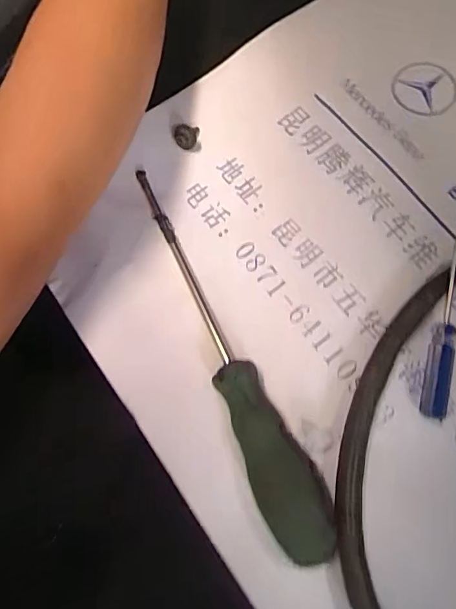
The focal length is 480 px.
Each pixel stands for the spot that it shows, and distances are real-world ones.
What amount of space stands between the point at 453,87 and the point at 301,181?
5.07 inches

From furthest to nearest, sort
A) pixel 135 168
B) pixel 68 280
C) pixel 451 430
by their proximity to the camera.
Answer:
pixel 135 168 > pixel 68 280 > pixel 451 430

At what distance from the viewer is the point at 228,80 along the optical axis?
348mm

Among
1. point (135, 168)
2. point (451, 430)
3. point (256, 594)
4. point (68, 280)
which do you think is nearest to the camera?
point (256, 594)

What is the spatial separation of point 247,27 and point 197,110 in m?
0.078

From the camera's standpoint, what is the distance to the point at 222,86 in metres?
0.348

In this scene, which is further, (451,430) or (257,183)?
(257,183)

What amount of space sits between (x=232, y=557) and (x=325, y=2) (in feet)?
1.245

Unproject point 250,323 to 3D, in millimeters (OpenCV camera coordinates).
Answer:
(14, 12, 295)

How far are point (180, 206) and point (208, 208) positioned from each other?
19 millimetres

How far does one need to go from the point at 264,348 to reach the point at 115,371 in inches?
3.46

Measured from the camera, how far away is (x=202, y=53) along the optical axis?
1.175 ft

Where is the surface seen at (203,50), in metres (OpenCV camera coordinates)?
(-0.018, -0.188, 0.358)

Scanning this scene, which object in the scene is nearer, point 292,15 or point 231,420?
point 231,420

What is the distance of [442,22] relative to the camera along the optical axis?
1.153 ft

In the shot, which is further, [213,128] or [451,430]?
[213,128]

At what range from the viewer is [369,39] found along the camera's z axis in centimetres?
35.0

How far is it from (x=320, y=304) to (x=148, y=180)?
14.4cm

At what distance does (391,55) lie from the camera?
34.4 cm

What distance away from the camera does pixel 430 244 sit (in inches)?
11.93

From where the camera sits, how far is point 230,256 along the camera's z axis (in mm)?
311

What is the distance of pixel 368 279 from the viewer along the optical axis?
0.297 meters

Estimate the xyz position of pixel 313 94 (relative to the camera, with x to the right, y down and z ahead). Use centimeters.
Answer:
(6.0, -14.6, 33.7)
